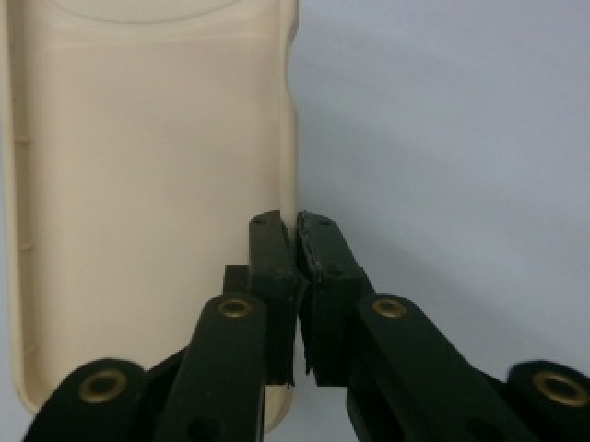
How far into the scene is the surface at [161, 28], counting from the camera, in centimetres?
9.1cm
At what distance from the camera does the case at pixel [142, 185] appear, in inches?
3.7in
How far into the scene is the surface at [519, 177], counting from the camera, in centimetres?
17.9cm
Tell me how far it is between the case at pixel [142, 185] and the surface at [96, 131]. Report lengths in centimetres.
1.7cm
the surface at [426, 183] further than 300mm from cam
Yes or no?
No
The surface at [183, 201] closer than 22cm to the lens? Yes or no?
Yes
